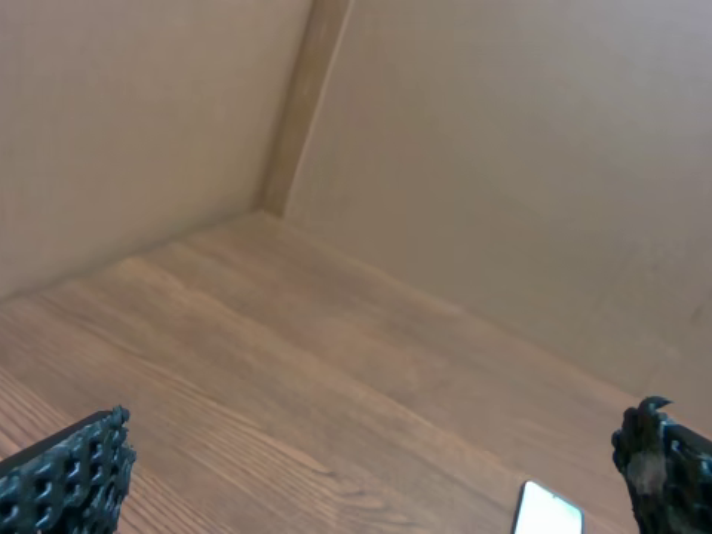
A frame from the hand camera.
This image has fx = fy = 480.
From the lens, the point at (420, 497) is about 54.5 centimeters away.
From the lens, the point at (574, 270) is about 89.2 centimeters away.
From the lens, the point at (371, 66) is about 92.8 centimeters away.
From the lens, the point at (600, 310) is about 89.4 centimeters away.
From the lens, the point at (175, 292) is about 73.0 centimeters away.
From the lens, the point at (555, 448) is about 69.4 centimeters away.
